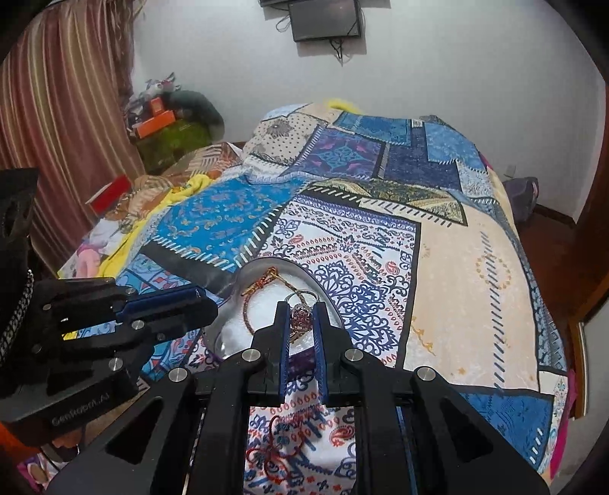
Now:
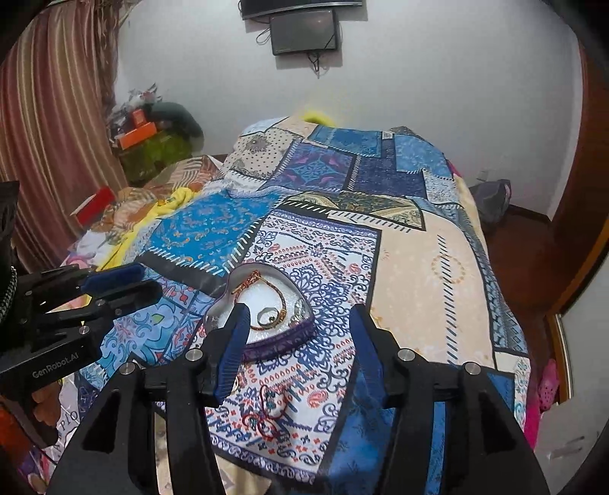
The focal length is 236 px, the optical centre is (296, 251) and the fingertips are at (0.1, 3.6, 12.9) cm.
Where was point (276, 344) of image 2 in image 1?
[294, 363]
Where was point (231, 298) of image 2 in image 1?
[241, 300]
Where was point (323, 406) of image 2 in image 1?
[348, 445]
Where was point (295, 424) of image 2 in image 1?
[312, 466]
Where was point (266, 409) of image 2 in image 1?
[276, 444]
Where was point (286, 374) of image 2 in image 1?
[305, 403]
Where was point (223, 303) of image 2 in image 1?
[232, 306]
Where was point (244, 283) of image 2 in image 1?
[257, 282]
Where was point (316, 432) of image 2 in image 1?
[337, 477]
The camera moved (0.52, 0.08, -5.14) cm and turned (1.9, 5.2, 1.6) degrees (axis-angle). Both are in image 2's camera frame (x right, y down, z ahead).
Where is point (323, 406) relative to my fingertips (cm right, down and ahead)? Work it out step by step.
Match in image 1: (348, 445)
Lens distortion: too large to triangulate
Depth ≈ 15.9 cm
Right of the camera ≈ 2.1 cm
Down from the camera ≈ 12.4 cm
From the fingertips = (right, down, depth) - fingertips = (2.1, 12.4, 15.9) - (0.1, 3.6, 12.9) = (2.0, 8.8, 3.0) cm
Would the fingertips close on that exact spot? no
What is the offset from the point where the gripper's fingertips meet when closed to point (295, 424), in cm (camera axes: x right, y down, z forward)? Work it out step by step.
Match in image 1: (312, 466)
Lens distortion: too large to triangulate
Depth ≈ 14.8 cm
Right of the camera ≈ -0.1 cm
Down from the camera ≈ 13.5 cm
From the fingertips = (right, down, depth) - fingertips = (-0.1, 13.5, 14.8) - (0.1, 3.6, 12.9) = (-0.2, 9.9, 1.9) cm
Would the fingertips close on that exact spot? no
